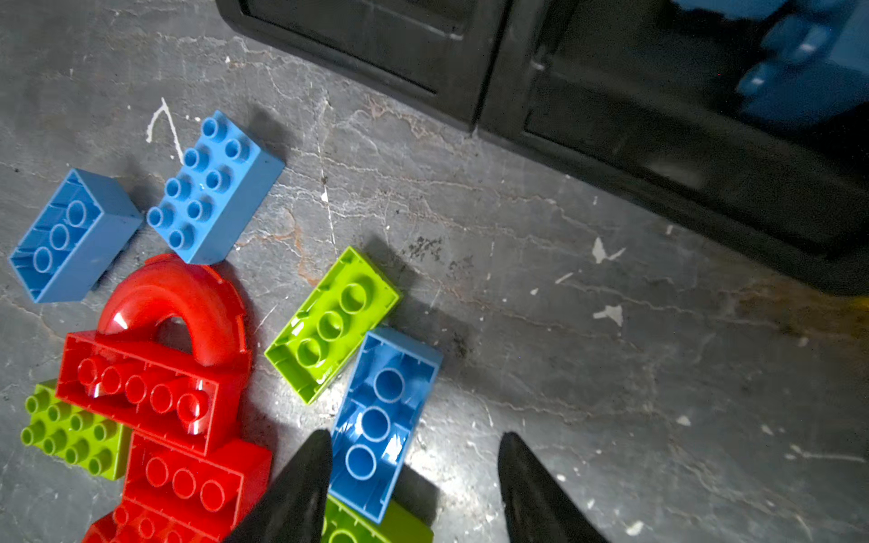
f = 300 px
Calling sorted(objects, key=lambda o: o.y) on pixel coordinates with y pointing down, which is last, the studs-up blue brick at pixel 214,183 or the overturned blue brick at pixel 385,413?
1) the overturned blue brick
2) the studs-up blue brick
1)
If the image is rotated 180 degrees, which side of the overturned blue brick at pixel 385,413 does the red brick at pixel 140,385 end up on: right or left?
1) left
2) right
2)
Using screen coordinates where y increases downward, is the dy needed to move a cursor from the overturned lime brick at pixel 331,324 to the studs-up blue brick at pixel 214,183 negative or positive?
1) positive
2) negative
2)
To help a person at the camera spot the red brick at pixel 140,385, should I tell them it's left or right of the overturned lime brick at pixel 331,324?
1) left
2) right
1)
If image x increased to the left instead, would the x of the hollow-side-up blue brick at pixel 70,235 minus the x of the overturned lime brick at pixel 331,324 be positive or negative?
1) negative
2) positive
2)
